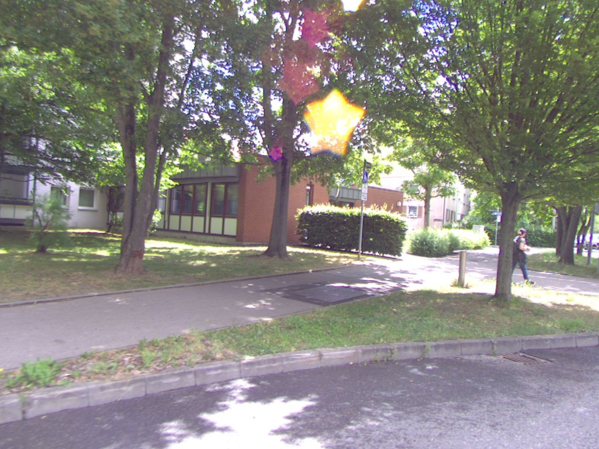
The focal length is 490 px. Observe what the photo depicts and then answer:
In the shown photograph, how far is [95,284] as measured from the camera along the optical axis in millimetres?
8275

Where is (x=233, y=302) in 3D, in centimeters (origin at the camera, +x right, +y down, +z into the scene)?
(-104, 117, 765)

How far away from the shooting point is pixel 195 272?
11018mm

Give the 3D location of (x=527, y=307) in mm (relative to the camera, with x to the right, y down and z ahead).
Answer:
(4002, 1416, 9222)

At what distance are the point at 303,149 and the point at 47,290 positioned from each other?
10831 mm

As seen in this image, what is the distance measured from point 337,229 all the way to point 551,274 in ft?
25.3

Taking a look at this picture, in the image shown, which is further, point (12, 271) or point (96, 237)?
point (96, 237)

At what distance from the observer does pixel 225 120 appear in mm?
8693

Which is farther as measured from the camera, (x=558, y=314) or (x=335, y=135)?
(x=335, y=135)

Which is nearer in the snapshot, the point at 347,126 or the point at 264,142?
the point at 264,142

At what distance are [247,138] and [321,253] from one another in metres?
9.01

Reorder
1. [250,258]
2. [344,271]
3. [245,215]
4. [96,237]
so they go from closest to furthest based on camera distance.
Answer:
[344,271], [250,258], [96,237], [245,215]

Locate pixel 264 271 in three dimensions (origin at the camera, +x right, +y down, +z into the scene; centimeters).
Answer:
(-87, 112, 1219)

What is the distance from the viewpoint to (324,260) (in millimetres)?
15551

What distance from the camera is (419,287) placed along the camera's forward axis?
10998 mm

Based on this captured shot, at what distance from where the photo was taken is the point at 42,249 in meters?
13.0

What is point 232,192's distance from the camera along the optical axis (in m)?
22.0

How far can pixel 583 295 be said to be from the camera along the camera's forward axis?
38.2 feet

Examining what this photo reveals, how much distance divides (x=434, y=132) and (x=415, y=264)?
674 cm

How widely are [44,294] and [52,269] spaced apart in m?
3.00

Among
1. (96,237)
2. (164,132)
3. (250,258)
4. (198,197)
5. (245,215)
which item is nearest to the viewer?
(164,132)

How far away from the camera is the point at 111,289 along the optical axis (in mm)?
7971

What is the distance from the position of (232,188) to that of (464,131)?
14661mm
